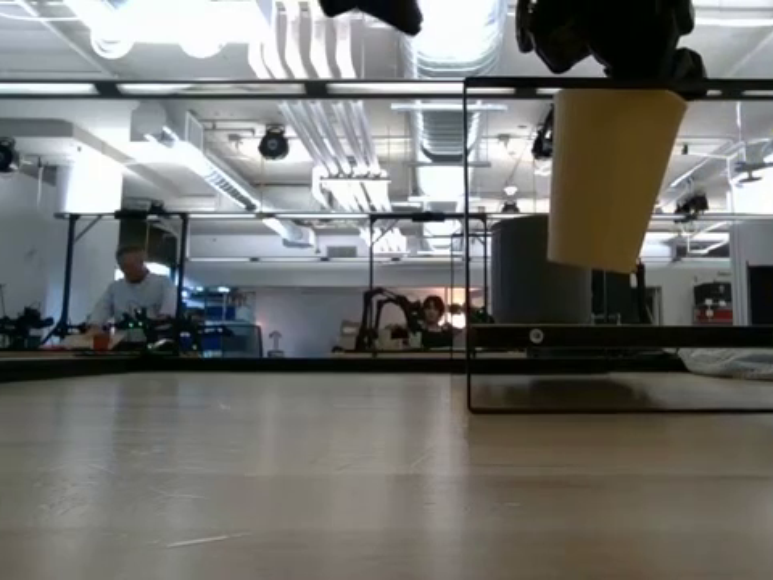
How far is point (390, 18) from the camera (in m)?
0.420
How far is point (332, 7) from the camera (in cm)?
46.6
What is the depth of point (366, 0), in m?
0.419
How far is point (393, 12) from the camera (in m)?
0.419
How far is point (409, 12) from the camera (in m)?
0.401
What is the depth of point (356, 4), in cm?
42.8
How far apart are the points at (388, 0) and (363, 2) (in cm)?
3.5
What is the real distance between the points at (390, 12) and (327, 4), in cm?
8.0
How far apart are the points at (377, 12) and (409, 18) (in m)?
0.035
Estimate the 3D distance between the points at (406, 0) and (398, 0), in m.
0.006
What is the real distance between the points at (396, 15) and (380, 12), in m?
0.013
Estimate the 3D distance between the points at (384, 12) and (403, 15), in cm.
2.4
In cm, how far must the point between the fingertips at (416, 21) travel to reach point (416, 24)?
0.7
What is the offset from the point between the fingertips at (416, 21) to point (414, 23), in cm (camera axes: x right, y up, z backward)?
-0.2, 0.2, -0.7
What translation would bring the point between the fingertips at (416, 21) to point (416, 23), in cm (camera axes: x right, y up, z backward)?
0.0, 0.2, -0.7
